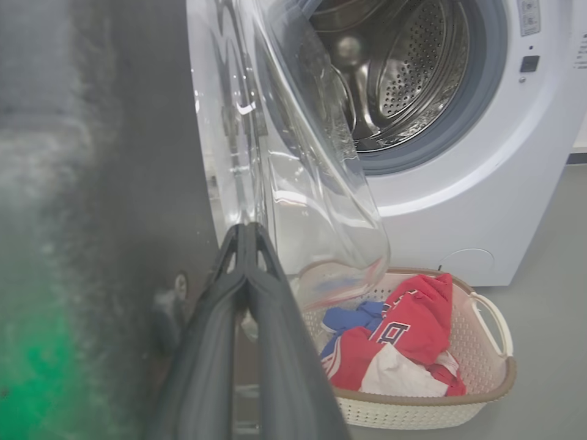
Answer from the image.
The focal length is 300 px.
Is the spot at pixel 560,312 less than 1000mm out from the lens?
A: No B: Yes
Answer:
B
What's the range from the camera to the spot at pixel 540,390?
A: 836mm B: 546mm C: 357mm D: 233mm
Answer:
B
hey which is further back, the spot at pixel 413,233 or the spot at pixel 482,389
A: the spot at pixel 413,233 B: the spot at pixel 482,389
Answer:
A
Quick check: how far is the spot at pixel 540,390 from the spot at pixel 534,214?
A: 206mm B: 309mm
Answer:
B
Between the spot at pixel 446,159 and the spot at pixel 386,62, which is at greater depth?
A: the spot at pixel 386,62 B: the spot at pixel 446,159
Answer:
A
